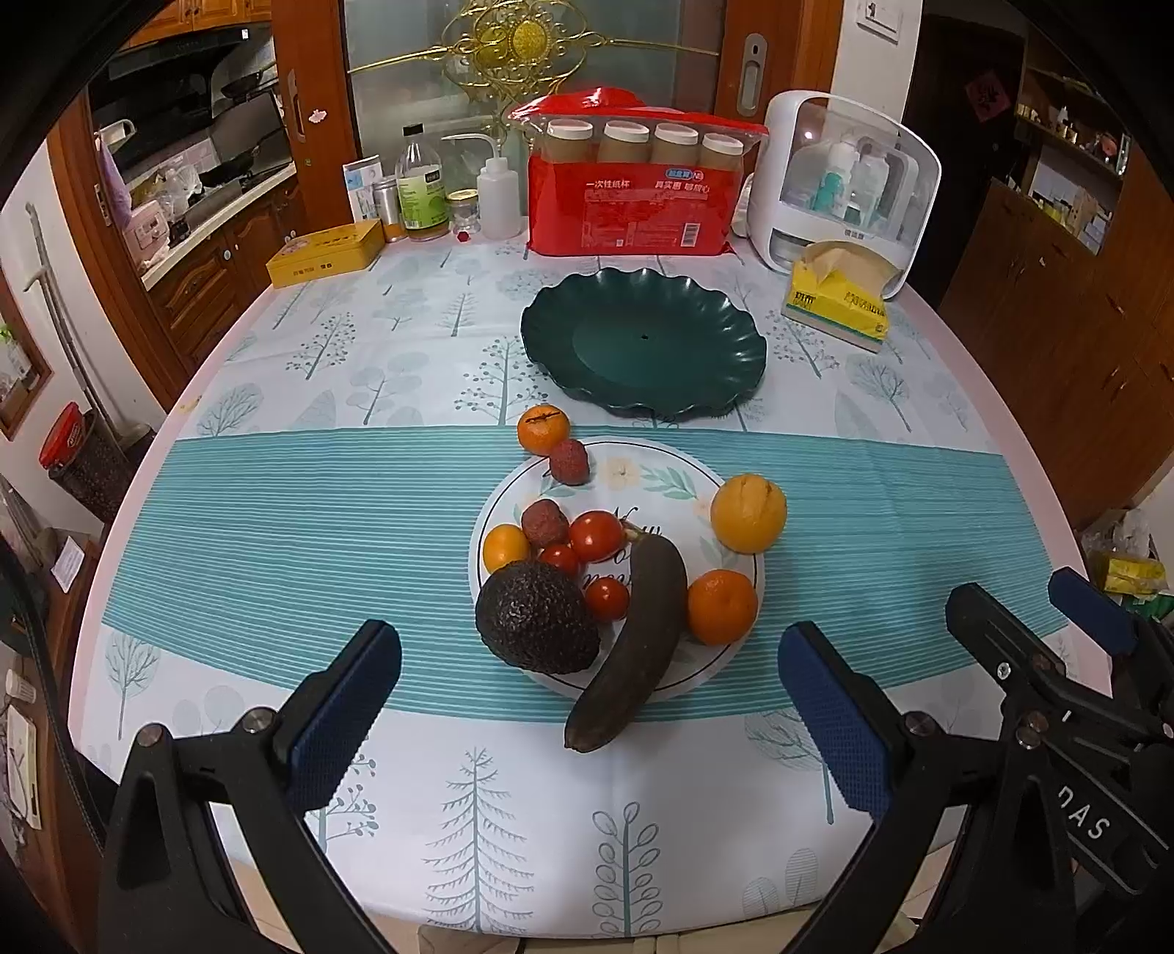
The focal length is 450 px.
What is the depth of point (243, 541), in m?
0.295
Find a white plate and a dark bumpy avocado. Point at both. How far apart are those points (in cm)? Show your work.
White plate: pixel (646, 481), depth ≈ 33.9 cm
Dark bumpy avocado: pixel (532, 614), depth ≈ 22.2 cm
Gap across the image ≈ 10.2 cm
Depth gap = 33.9 - 22.2 = 11.7 cm
Total distance = sqrt(gap across the image^2 + depth gap^2) = sqrt(10.2^2 + 11.7^2) = 15.5 cm
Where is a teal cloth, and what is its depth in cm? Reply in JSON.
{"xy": [266, 544], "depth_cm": 29.5}
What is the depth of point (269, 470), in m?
0.336
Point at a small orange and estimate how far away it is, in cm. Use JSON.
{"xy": [723, 601], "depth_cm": 24.8}
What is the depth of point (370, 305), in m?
0.485
